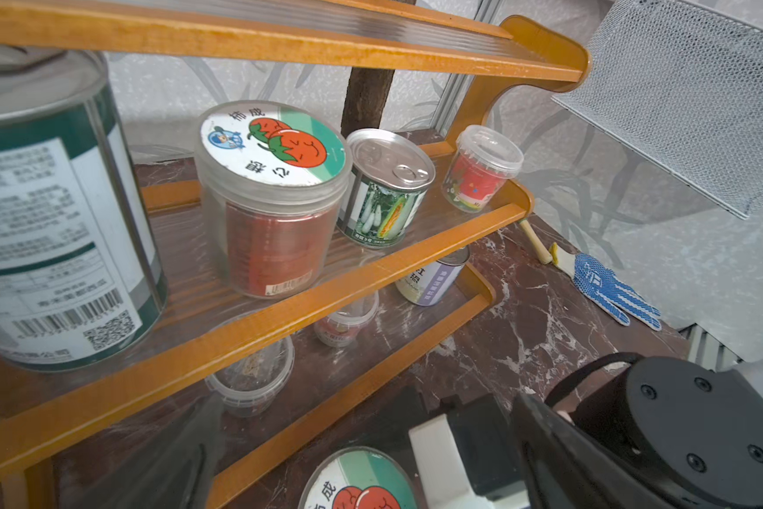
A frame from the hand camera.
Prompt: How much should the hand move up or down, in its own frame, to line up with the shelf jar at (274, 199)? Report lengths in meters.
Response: 0.042 m up

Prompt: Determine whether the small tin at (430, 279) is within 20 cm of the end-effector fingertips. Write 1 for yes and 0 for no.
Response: 0

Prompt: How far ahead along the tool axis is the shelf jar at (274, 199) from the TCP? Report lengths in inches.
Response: 2.8 in

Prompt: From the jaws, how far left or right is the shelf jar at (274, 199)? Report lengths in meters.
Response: 0.042 m to the left

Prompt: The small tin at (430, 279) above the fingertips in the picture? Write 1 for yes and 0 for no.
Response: 1

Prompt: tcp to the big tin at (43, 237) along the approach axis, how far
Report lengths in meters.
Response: 0.024 m

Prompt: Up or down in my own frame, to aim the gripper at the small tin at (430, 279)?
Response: down

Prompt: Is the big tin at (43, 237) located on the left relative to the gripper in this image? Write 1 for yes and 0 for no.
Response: 1

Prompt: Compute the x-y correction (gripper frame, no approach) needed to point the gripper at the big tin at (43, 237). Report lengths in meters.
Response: 0.103 m to the left, 0.046 m up

